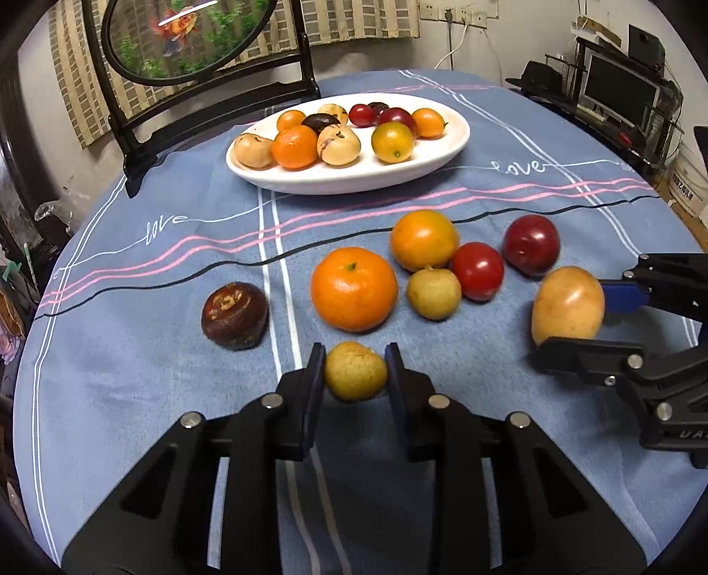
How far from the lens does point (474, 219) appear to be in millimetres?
182

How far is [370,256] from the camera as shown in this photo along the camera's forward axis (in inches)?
5.33

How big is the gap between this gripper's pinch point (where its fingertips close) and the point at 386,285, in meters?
0.04

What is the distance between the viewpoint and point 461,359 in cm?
12.6

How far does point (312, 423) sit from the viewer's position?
0.262 feet

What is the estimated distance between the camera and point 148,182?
315mm

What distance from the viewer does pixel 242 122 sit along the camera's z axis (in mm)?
400

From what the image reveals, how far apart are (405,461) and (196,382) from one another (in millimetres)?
116

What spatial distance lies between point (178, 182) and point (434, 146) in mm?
310

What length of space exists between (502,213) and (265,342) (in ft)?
0.61

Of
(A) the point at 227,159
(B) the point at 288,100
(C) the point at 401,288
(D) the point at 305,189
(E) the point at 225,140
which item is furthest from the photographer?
(B) the point at 288,100

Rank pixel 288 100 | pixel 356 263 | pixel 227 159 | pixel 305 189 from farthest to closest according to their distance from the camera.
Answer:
pixel 288 100 → pixel 227 159 → pixel 305 189 → pixel 356 263

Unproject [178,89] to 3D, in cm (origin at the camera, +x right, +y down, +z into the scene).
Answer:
(-60.7, -66.2, 61.4)

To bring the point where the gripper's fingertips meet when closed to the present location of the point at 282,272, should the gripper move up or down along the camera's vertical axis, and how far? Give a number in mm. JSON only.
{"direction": "up", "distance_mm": 40}

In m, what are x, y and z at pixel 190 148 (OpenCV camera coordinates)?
(-0.280, -0.226, 0.366)

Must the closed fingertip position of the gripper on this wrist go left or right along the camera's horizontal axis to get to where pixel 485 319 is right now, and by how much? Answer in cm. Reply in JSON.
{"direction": "right", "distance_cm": 7.3}

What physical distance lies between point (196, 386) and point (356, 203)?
0.556 feet

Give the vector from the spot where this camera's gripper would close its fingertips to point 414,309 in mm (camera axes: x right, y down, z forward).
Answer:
(33, -19, 16)

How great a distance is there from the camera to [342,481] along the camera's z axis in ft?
0.31

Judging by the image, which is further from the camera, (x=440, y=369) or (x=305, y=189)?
(x=305, y=189)

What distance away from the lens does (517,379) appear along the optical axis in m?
0.11

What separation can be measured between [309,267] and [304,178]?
0.203 feet

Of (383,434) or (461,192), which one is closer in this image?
(383,434)

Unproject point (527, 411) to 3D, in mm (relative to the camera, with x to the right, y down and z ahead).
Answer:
(84, 64, 101)

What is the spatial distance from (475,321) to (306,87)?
1.448ft

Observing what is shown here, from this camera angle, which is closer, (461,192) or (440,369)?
(440,369)

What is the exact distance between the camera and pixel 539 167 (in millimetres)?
219
